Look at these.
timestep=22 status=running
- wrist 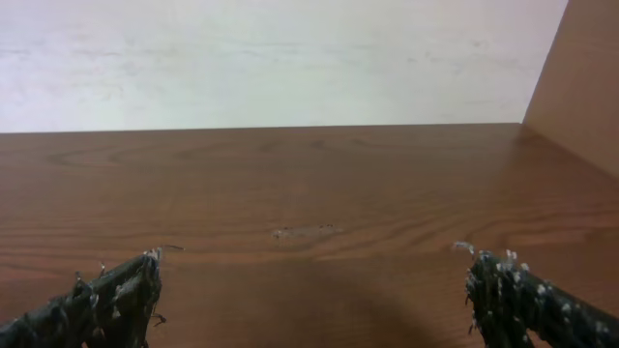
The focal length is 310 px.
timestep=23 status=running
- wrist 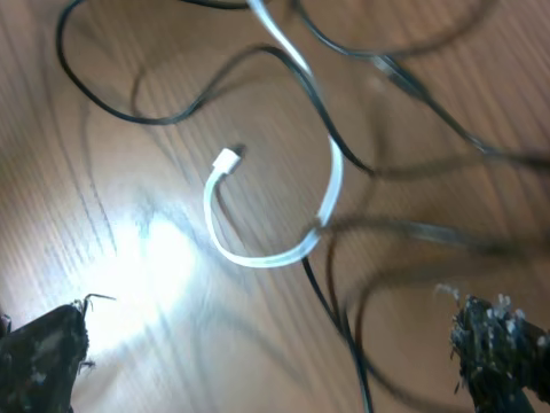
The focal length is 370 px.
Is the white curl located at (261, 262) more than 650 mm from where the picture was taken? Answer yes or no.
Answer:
no
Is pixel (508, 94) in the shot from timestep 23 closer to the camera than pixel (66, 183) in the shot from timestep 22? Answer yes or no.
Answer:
yes
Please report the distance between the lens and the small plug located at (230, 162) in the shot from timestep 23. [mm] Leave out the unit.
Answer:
293
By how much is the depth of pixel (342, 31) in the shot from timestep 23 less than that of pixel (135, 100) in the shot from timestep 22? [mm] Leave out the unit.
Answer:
280
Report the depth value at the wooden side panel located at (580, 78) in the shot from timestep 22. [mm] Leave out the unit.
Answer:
553
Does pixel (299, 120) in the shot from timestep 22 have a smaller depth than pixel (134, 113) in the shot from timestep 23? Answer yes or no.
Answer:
no
